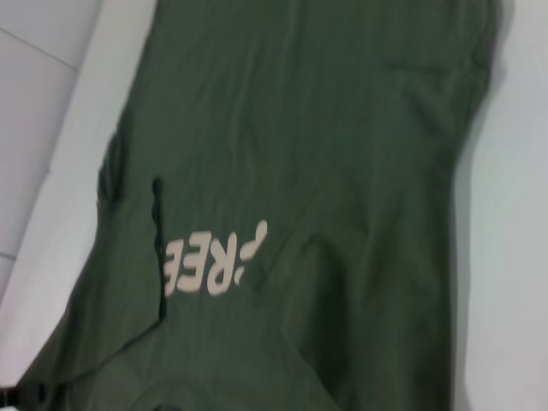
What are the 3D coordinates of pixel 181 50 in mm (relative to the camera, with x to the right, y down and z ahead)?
(-123, -198, 659)

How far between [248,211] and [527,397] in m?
0.25

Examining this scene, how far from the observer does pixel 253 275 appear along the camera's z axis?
1.257 ft

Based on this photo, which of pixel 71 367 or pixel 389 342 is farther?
pixel 71 367

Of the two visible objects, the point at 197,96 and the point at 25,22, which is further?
the point at 25,22

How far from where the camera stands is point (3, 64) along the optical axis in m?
0.95

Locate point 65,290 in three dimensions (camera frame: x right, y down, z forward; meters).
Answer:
(-0.274, 0.107, 0.671)

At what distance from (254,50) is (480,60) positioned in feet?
0.87

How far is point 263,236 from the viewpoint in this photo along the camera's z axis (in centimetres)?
39.1

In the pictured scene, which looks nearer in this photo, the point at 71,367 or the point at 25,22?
the point at 71,367

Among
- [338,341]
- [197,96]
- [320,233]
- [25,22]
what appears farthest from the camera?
[25,22]

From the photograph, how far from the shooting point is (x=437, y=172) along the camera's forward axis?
0.919ft

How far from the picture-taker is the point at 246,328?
368 millimetres

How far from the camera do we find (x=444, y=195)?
27.3cm

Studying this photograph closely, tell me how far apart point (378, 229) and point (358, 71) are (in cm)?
13.2

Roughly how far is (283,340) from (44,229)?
62.6cm

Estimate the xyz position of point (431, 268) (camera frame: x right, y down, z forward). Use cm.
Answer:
(7.7, 3.1, 26.2)

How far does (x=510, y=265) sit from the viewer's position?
243 millimetres

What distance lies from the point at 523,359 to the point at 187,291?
0.937 feet

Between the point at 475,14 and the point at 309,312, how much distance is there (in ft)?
0.67

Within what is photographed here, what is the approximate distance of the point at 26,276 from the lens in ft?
2.67

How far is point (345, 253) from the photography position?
31.9 centimetres

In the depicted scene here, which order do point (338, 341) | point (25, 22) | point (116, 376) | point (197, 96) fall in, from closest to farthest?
1. point (338, 341)
2. point (116, 376)
3. point (197, 96)
4. point (25, 22)
